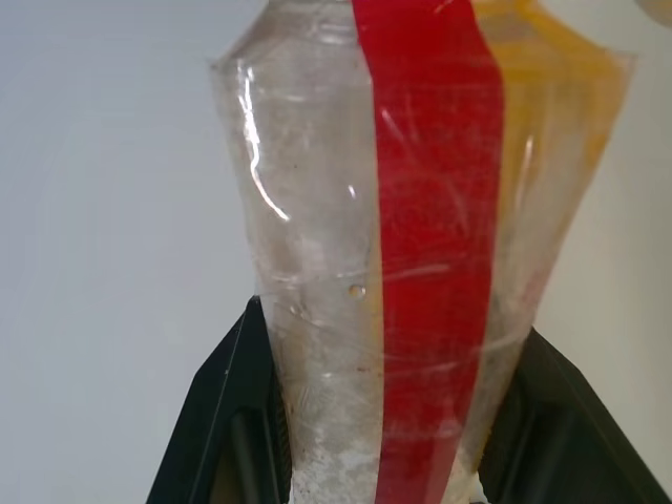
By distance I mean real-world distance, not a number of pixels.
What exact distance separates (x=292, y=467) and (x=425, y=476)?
23 mm

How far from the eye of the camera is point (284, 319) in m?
0.071

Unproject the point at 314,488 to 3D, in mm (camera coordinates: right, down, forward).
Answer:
(-4, 42, 74)

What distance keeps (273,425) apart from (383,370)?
0.78 inches

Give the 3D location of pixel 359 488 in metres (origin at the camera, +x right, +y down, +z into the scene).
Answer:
(0.004, 0.042, 0.073)

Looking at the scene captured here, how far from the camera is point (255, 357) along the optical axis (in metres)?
0.069

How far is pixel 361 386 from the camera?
0.221 feet

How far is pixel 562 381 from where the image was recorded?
2.61 inches

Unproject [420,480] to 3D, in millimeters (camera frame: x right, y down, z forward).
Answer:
(14, 39, 71)

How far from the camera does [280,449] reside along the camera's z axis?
0.069 m

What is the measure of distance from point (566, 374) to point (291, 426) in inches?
1.85

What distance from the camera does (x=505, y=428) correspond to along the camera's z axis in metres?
0.067

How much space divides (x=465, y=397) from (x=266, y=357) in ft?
0.108

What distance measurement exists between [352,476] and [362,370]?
0.021 meters

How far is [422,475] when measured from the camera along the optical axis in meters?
0.070

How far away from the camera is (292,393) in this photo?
7.0cm

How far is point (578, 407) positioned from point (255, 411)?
0.049m

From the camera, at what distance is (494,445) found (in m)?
0.069
